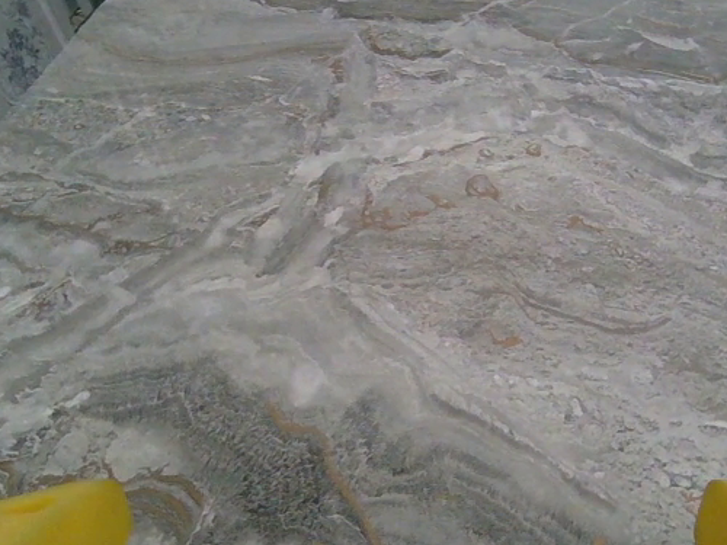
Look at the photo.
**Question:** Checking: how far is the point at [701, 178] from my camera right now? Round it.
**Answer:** 23 cm

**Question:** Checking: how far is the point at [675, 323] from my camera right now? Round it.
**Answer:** 18 cm

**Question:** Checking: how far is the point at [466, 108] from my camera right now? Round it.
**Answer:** 27 cm

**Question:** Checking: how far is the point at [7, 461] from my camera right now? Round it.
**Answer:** 17 cm

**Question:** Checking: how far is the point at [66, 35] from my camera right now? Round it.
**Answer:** 43 cm

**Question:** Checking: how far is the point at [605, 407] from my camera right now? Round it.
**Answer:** 16 cm

